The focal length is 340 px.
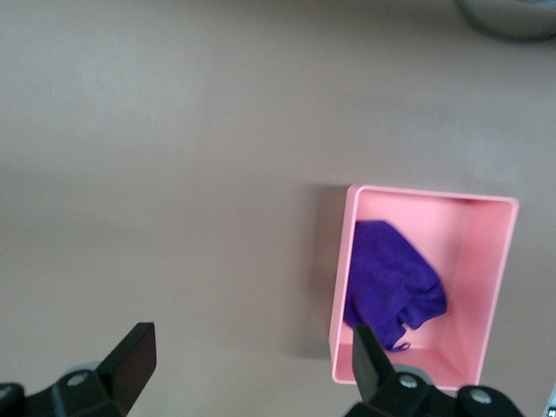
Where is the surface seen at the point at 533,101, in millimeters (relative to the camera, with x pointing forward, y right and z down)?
(565, 430, -185)

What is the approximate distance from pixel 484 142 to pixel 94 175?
0.676m

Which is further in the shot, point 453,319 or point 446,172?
point 453,319

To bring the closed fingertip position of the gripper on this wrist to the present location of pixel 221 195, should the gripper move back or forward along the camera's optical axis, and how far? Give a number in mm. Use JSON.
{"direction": "forward", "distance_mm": 421}

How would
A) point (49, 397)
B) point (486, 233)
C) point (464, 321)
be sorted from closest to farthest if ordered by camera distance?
point (49, 397) < point (486, 233) < point (464, 321)

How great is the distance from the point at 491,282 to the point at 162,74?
0.629 meters

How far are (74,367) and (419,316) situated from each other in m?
0.659

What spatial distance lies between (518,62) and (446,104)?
13.2cm

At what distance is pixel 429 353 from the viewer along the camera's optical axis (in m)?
0.633

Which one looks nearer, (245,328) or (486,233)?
(486,233)

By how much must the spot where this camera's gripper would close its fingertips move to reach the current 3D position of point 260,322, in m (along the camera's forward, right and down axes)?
(0.467, -0.027, 0.152)

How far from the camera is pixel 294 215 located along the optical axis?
1.950 ft

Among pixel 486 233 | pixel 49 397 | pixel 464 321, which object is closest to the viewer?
pixel 49 397

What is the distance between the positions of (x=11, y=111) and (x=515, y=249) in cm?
91.4

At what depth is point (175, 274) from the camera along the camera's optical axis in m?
0.609

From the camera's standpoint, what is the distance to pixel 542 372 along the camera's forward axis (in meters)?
0.659

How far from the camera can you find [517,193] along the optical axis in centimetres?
59.4

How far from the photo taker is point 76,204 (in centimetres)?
58.3

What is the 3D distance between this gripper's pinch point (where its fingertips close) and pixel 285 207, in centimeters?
43.3

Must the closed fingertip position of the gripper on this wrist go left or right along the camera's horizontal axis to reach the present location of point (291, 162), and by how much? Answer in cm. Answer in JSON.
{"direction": "right", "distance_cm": 3.0}

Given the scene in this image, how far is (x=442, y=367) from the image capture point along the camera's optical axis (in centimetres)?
59.3

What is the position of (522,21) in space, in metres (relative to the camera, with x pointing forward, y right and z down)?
(0.541, 0.393, -0.306)

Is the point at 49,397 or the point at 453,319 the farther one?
the point at 453,319

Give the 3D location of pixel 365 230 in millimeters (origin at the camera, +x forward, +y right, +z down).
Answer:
(591, 149, 37)

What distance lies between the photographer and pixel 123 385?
4.68 inches

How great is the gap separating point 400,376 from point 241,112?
51.2cm

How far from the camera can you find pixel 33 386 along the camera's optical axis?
647 mm
